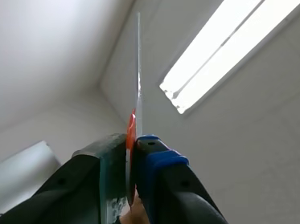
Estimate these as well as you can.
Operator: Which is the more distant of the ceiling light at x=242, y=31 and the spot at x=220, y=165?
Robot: Farther: the spot at x=220, y=165
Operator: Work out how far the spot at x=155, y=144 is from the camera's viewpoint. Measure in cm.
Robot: Around 11.5 centimetres.
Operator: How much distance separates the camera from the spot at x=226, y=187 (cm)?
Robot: Maybe 210.8 centimetres.
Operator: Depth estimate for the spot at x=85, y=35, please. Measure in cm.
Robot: About 194.5 centimetres.
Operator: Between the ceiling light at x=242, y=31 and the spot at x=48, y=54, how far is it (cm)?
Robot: Somewhere around 109.2 centimetres.
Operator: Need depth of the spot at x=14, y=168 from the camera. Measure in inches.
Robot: The camera is 97.1 inches from the spot at x=14, y=168.
